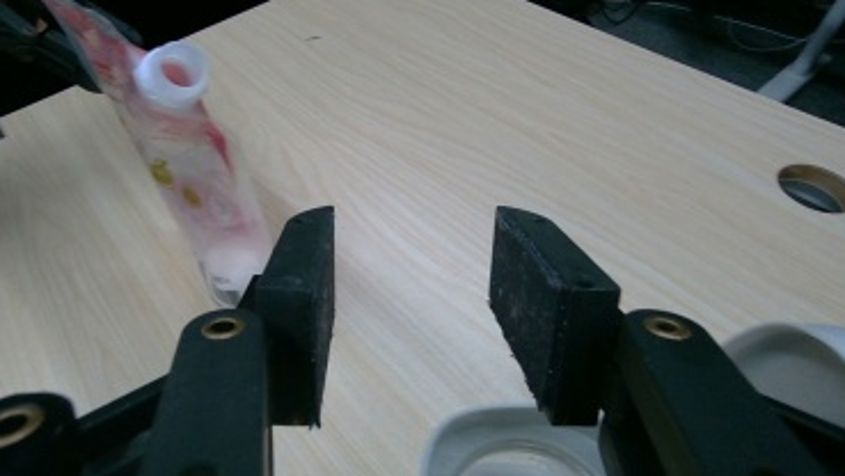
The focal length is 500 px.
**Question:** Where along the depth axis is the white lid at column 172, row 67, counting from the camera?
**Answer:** 0.163 m.

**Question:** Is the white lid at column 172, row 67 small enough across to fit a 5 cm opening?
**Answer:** Yes.

